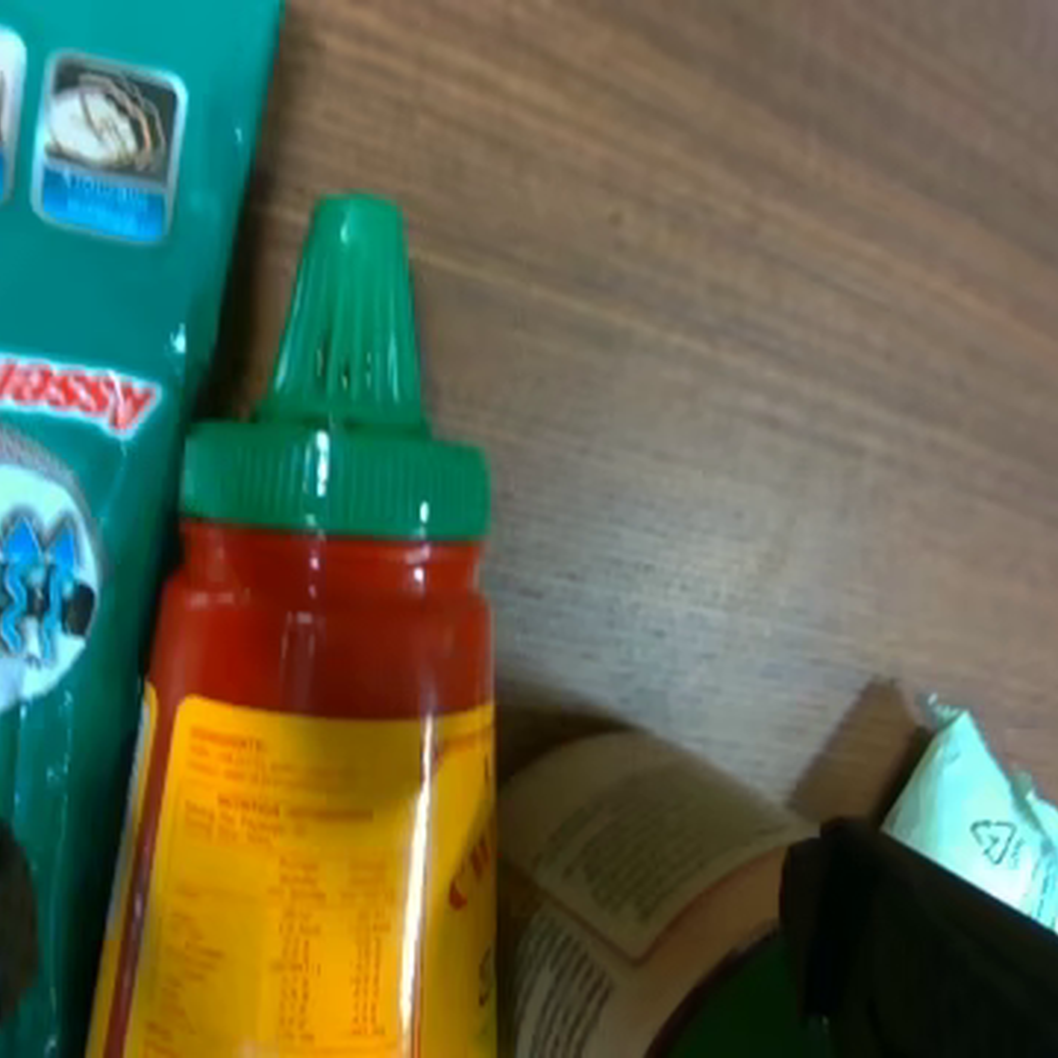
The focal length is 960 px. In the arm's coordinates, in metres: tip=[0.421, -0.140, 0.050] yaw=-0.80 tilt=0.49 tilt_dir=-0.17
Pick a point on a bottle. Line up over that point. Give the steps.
Bottle: pixel (307, 894)
Where the gripper would land: (360, 804)
Offset right in the picture ≈ -0.006 m
Offset up in the picture ≈ -0.010 m
Picture right, in the arm's axes = (cos(yaw), sin(yaw)) = (cos(-0.80), sin(-0.80)) = (0.697, -0.717)
Picture up, in the arm's axes = (-sin(yaw), cos(yaw)) = (0.717, 0.697)
Move = offset right · picture right + offset up · picture up = -0.006 · (0.697, -0.717) + (-0.010) · (0.717, 0.697) = (-0.011, -0.003) m
Target = tip + move = (0.421, -0.140) + (-0.011, -0.003) = (0.410, -0.143) m
Distance to move = √((-0.011)² + (-0.003)²) = 0.011 m
Already lined up (within 0.02 m)? 0.011 < 0.02, so yes
